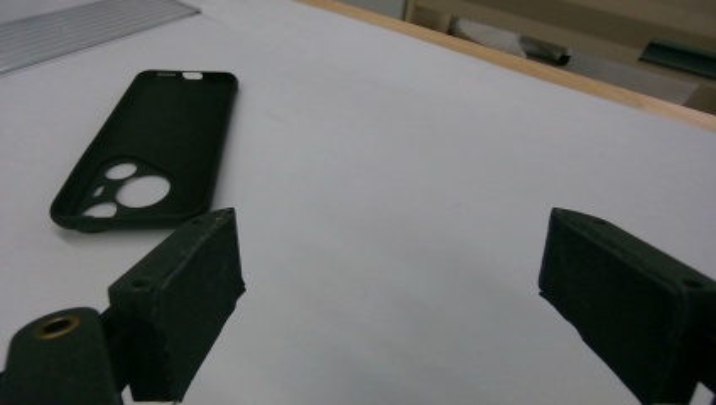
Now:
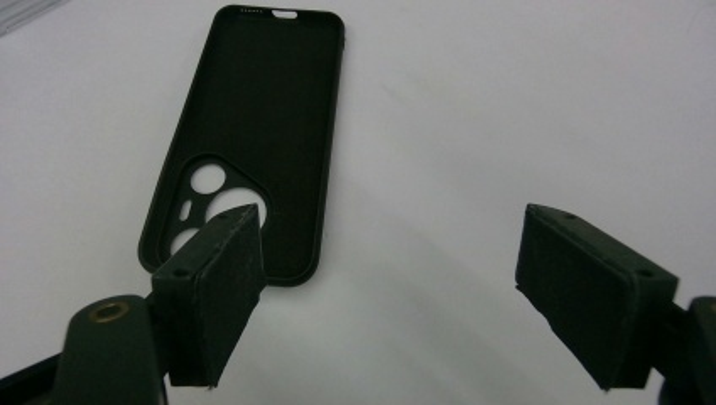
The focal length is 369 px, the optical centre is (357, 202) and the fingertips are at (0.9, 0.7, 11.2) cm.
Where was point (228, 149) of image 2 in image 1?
[140, 151]
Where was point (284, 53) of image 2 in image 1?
[190, 97]
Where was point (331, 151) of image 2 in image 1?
[226, 149]
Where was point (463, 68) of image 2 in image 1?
[329, 102]
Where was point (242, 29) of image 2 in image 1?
[157, 84]
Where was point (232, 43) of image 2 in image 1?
[148, 91]
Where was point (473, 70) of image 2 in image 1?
[337, 103]
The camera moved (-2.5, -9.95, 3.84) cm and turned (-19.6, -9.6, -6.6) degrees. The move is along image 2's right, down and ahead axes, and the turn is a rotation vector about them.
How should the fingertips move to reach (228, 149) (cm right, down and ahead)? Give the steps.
Same point in image 1: (140, 151)
Lens distortion: small
With the camera's turn undone = (140, 151) rotated by (19.6, 9.6, 6.6) degrees = (211, -3)
Parallax in y = -3 − 149 = -152 px
Pixels from centre = -3 − 202 = -205 px
Depth = (focal length × move down − pixels from centre × move ahead) ÷ parallax = (369 × (-9.95) − (-205) × 3.84) ÷ (-152) = (-3671.55 − (-787.2)) ÷ (-152) = -2884.35 ÷ (-152) = 19.0 cm
Right of the camera = (x − centre x) × depth ÷ focal length = (228 − 357) × 19.0 ÷ 369 = -6.6 cm
Down from the camera = (y − centre y) × depth ÷ focal length = (149 − 202) × 19.0 ÷ 369 = -2.7 cm
Offset = (right, down, depth) − fingertips = (-6.6, -2.7, 19.0) − (0.9, 0.7, 11.2) = (-7.5, -3.4, 7.8) cm
Between the fingers? no
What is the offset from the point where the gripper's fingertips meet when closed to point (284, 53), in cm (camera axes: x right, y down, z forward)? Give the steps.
Same point in image 1: (190, 97)
Lens distortion: small
With the camera's turn undone = (190, 97) rotated by (19.6, 9.6, 6.6) degrees = (259, -67)
Parallax in y = -67 − 53 = -120 px
Pixels from centre = -67 − 202 = -269 px
Depth = (focal length × move down − pixels from centre × move ahead) ÷ parallax = (369 × (-9.95) − (-269) × 3.84) ÷ (-120) = (-3671.55 − (-1032.96)) ÷ (-120) = -2638.59 ÷ (-120) = 22.0 cm
Right of the camera = (x − centre x) × depth ÷ focal length = (284 − 357) × 22.0 ÷ 369 = -4.4 cm
Down from the camera = (y − centre y) × depth ÷ focal length = (53 − 202) × 22.0 ÷ 369 = -8.9 cm
Offset = (right, down, depth) − fingertips = (-4.4, -8.9, 22.0) − (0.9, 0.7, 11.2) = (-5.3, -9.6, 10.8) cm
Between the fingers? no
